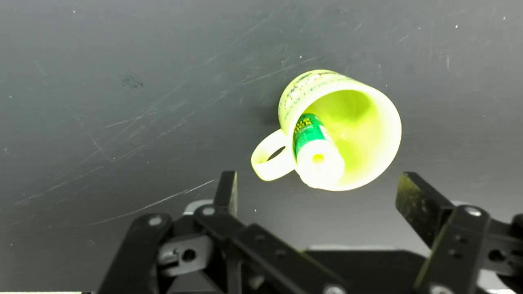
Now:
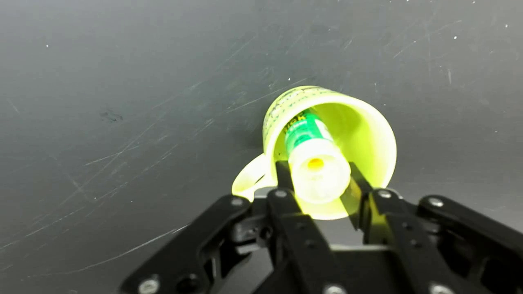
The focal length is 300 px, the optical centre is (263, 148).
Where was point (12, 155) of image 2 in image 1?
[38, 114]
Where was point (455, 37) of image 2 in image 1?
[456, 26]
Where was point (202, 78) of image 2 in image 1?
[220, 51]
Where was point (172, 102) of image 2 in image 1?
[190, 72]
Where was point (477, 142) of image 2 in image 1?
[467, 125]
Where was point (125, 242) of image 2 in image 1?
[140, 200]
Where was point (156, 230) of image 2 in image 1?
[169, 190]
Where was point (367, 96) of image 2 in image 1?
[371, 77]
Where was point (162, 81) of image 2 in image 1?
[182, 52]
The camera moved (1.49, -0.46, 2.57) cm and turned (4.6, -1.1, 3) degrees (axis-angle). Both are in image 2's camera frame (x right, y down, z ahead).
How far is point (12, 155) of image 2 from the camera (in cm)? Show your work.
Same point in image 1: (38, 114)
Lens distortion: small
Without the rotation = (38, 114) rotated by (-4.6, 1.1, -3) degrees = (47, 150)
Shift in x = 47 − 12 = 35 px
Pixels from centre = 47 − 263 = -216 px
Depth = (focal length × move right − pixels from centre × move ahead) ÷ shift = (300 × 1.49 − (-216) × 2.57) ÷ 35 = (447 − (-555.12)) ÷ 35 = 1002.12 ÷ 35 = 28.6 cm
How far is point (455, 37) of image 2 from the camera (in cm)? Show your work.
Same point in image 1: (456, 26)
Lens distortion: small
Without the rotation = (456, 26) rotated by (-4.6, 1.1, -3) degrees = (452, 42)
Shift in y = 42 − 37 = 5 px, too small to triangulate
Estimated depth ≈ 27.0 cm
